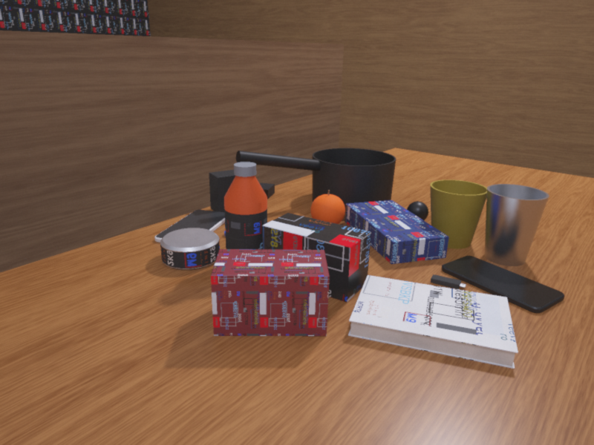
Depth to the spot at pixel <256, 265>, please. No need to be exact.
0.50 m

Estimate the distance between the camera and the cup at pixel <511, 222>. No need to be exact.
0.66 m

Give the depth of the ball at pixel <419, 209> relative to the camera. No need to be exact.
0.84 m

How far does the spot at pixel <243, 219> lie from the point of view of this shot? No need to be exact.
0.62 m

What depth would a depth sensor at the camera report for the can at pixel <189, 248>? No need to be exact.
0.65 m

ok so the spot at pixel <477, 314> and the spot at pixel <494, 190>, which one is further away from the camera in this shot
The spot at pixel <494, 190>

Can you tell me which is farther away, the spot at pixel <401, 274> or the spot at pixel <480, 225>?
The spot at pixel <480, 225>

